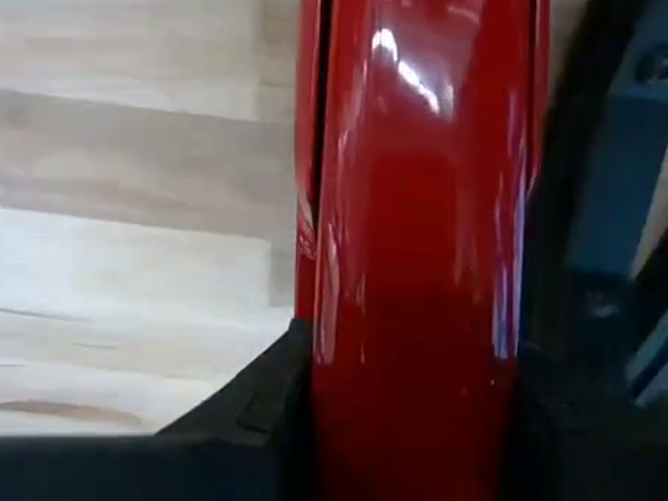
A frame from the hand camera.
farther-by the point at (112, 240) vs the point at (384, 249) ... 11.4 cm
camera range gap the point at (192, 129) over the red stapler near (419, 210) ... 8.3 cm
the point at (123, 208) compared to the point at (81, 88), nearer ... The point at (81, 88)
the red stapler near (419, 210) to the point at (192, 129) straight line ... 10.4 cm
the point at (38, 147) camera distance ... 15.4 cm
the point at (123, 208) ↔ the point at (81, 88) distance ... 4.2 cm
